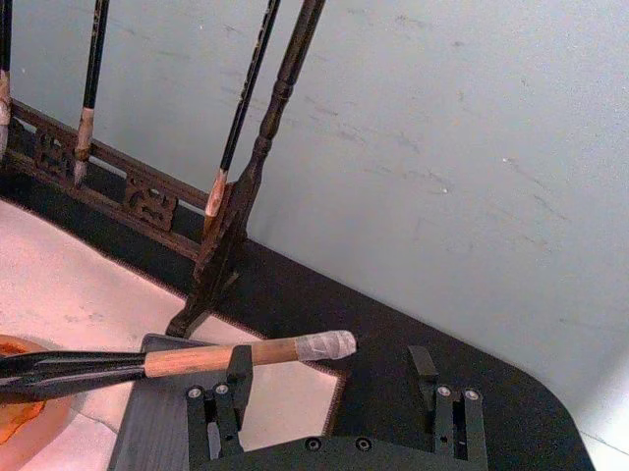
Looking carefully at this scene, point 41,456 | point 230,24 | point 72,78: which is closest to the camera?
point 41,456

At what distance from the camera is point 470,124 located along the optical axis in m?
0.383

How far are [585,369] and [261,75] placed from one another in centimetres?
49.3

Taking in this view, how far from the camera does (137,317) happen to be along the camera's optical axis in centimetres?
31.1

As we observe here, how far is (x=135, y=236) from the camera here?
1.304 ft

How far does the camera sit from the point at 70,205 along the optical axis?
0.402 metres

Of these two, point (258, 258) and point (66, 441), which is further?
point (258, 258)

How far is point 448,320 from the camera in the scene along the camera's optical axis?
1.520 feet

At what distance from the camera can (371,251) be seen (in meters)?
0.459

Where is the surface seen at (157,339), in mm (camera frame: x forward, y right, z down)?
(238, -96, 64)

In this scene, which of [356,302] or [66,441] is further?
[356,302]

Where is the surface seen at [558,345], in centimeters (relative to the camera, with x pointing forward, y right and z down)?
(43.6, 28.1, 12.6)

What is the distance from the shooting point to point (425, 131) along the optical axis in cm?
39.7

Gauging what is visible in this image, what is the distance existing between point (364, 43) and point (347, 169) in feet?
0.419

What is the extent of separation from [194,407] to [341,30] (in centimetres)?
37.3

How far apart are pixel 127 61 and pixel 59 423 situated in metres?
0.404

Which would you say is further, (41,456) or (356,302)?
(356,302)

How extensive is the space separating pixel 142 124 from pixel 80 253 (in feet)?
0.674

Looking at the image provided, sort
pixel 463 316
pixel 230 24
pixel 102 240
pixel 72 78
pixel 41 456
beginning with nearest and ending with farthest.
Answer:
pixel 41 456 → pixel 102 240 → pixel 230 24 → pixel 463 316 → pixel 72 78

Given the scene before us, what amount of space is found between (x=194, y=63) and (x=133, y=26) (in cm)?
8.5

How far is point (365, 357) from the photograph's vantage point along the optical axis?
37.3 cm

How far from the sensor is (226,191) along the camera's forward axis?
11.46 inches

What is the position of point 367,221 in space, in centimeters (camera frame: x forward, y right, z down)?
(44.8, 6.3, -1.7)
